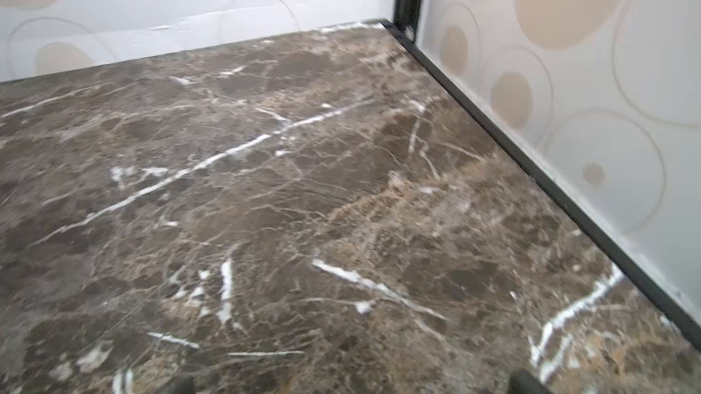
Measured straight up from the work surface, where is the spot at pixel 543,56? ~3.1 cm
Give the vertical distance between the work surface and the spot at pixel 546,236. ~0.0 cm
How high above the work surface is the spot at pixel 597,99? ~2.8 cm
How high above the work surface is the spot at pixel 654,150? ~2.2 cm
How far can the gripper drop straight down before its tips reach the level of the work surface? ~7.4 cm
